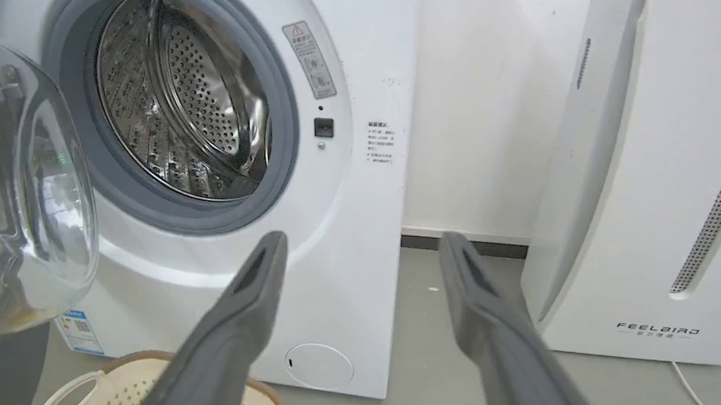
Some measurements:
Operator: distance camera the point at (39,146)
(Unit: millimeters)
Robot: That's 339 millimeters.
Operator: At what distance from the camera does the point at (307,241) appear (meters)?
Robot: 0.513 meters, roughly.
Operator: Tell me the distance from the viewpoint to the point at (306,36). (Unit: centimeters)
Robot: Maybe 40.6 centimeters.
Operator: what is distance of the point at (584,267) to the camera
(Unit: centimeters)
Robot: It's about 63.4 centimeters away.
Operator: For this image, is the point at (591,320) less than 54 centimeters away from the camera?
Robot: no
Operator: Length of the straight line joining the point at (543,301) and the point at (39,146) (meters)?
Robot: I get 0.801 meters.
